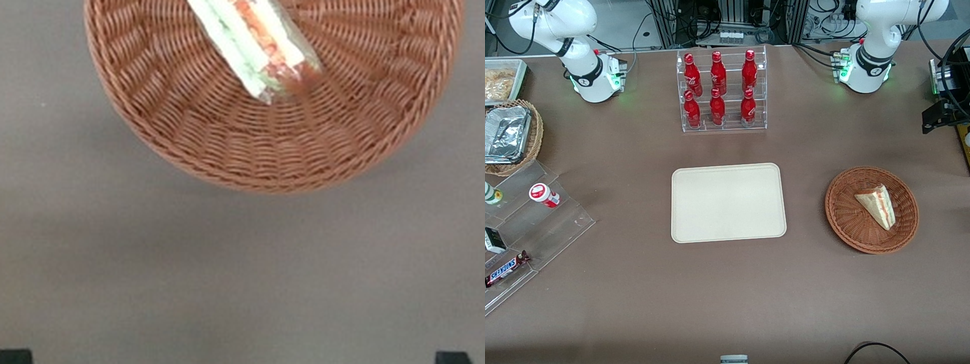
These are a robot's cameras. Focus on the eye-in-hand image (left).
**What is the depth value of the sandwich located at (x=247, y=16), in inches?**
About 18.9 inches

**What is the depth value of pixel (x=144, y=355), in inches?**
About 27.6 inches

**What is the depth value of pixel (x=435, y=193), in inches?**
About 24.5 inches

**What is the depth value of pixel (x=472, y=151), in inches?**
About 23.9 inches

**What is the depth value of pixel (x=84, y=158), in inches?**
About 24.9 inches

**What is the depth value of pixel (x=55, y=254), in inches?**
About 26.3 inches

